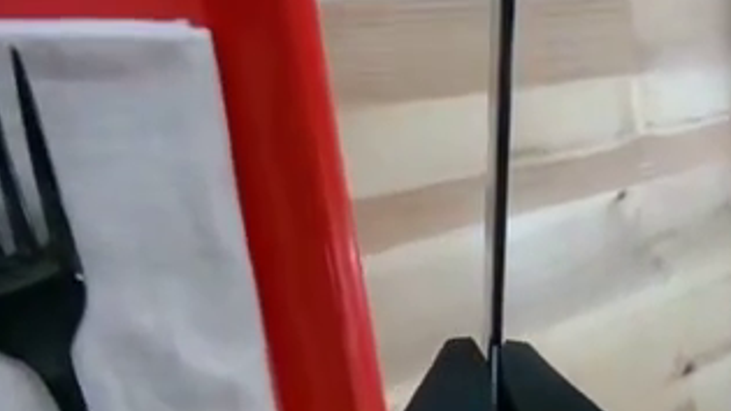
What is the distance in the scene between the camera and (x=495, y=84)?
256 millimetres

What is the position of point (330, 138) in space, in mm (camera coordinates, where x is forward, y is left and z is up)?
(199, 9, 17)

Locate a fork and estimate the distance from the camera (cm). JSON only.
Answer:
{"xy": [29, 305], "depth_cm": 17.3}

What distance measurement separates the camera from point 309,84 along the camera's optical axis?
0.647 ft

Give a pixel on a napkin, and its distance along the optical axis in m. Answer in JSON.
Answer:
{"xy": [189, 293], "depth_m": 0.192}

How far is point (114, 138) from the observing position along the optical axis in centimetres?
18.3

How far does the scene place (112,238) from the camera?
183 mm

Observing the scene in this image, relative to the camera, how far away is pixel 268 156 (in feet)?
0.667

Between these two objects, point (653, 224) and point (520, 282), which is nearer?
point (520, 282)

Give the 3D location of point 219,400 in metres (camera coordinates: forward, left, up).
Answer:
(0.194, 0.037, -0.050)

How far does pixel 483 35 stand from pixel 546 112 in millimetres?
39

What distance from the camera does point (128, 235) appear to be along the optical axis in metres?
0.185

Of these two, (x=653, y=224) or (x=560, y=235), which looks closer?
(x=560, y=235)

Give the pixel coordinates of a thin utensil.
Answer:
(507,105)

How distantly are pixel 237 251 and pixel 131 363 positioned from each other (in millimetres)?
38

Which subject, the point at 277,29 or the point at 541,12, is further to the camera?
the point at 541,12

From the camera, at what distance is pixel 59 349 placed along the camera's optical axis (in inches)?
6.94

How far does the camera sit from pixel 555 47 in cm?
28.0

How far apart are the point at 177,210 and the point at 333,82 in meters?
0.064

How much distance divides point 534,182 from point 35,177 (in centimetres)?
16.7
